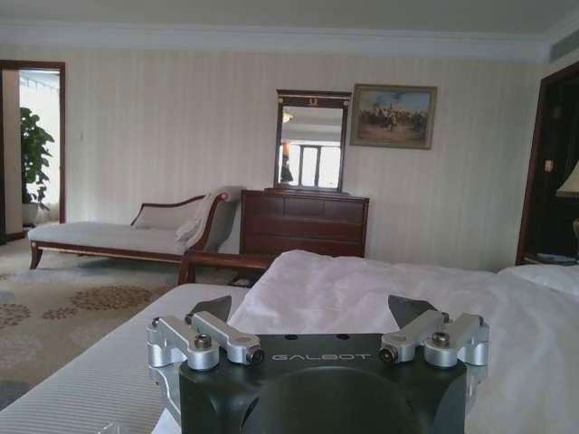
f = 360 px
Q1. Between the point at [456, 240] and the point at [437, 264], how far is it, in cm? Roughly is fine. Spell it out.
A1. thirty-one centimetres

Q2. Give me the range from the camera to the point at [118, 71]. Report lengths in cm. Roughly is fine. Spell it out.
A2. three hundred seventy-six centimetres

Q3. At what distance from the camera does the point at [247, 72] appear, in cm? Roughly is fine. Spell it out.
A3. three hundred sixty-four centimetres

Q4. Depth estimate for the point at [13, 192], please. Report lengths in cm. Roughly is fine. Spell it out.
A4. four hundred thirty-four centimetres

Q5. depth from camera for the point at [114, 214]
Report lengths in cm. Roughly is fine. Spell it out.
A5. three hundred ninety-two centimetres

Q6. Let me check the distance from the point at [155, 42] to the point at [13, 192]. Report lengths in cm. Roughly is fine. Spell it out.
A6. two hundred fifty-eight centimetres

